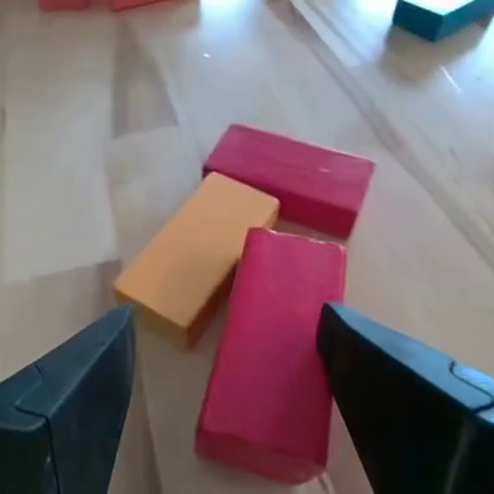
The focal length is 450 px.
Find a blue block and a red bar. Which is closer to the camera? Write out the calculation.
Blue block: at (432, 19), depth ≈ 23.5 cm
Red bar: at (264, 416), depth ≈ 10.1 cm
Depths: 10.1 < 23.5
Closer: red bar
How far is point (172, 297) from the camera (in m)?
0.137
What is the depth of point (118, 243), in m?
0.170
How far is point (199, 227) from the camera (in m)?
0.153
